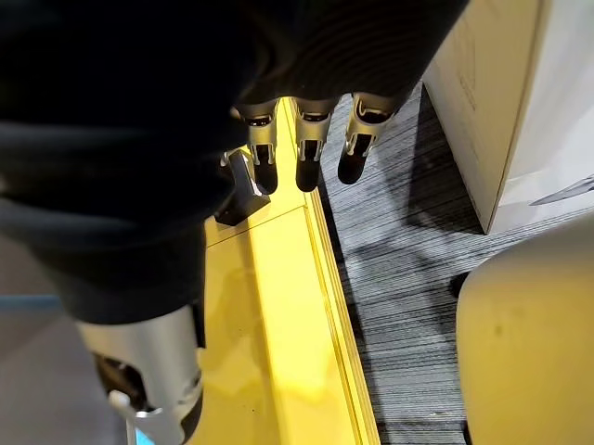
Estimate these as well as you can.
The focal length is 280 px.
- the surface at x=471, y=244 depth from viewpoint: 514 mm.
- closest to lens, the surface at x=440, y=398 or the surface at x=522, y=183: The surface at x=522, y=183.
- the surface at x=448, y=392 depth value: 509 mm.
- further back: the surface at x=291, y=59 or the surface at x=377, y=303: The surface at x=377, y=303.
